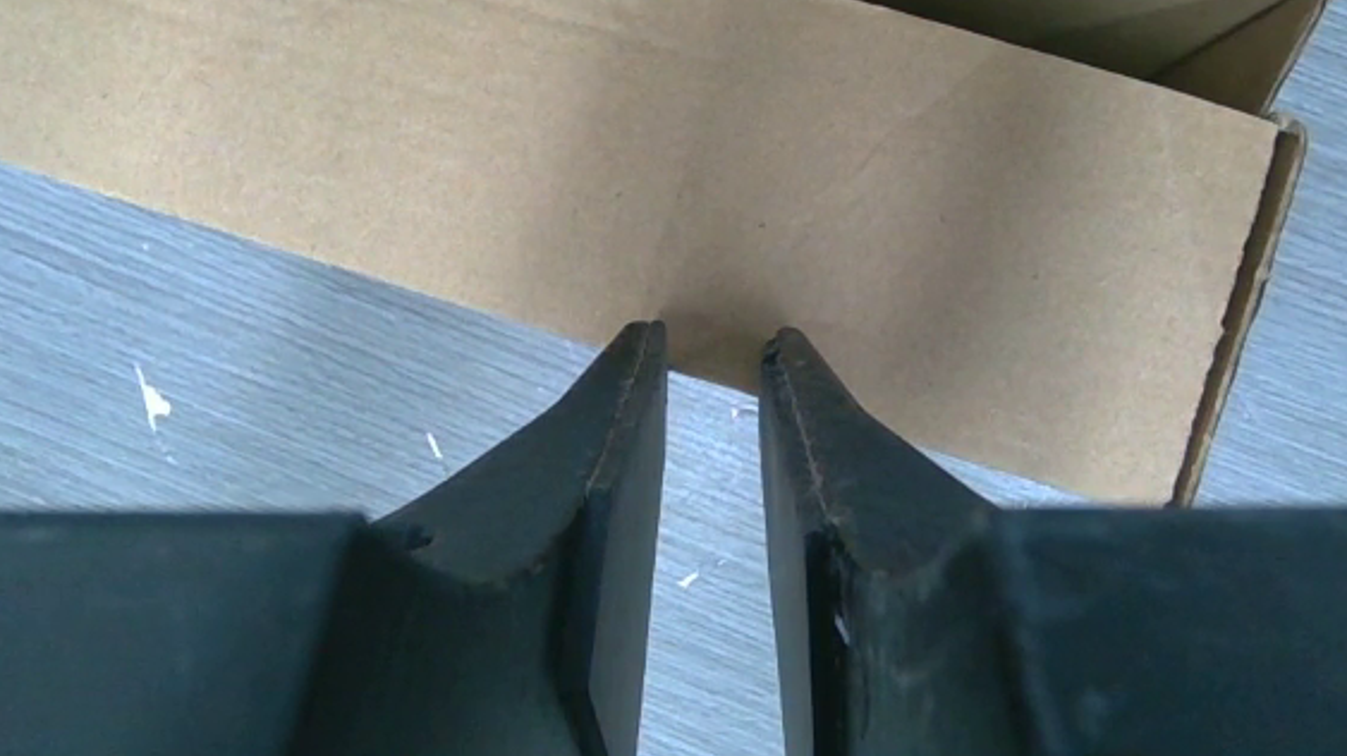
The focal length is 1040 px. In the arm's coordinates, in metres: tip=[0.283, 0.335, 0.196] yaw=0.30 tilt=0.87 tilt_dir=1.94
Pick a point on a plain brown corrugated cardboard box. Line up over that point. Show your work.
Plain brown corrugated cardboard box: pixel (539, 111)
Going straight down, the gripper lands at: (705, 350)
Gap right in the picture ≈ -0.024 m
Gap up in the picture ≈ 0.035 m
Picture right, in the arm's axes = (cos(yaw), sin(yaw)) = (cos(0.30), sin(0.30)) = (0.955, 0.296)
Picture up, in the arm's axes = (-sin(yaw), cos(yaw)) = (-0.296, 0.955)
Move = gap right * picture right + gap up * picture up = -0.024 * (0.955, 0.296) + 0.035 * (-0.296, 0.955) = (-0.033, 0.026) m
Target = tip + move = (0.283, 0.335) + (-0.033, 0.026) = (0.250, 0.361) m
Distance to move = sqrt((-0.033)^2 + 0.026^2) = 0.042 m
Lined up to begin with (within 0.02 m)? 0.042 >= 0.02, so no
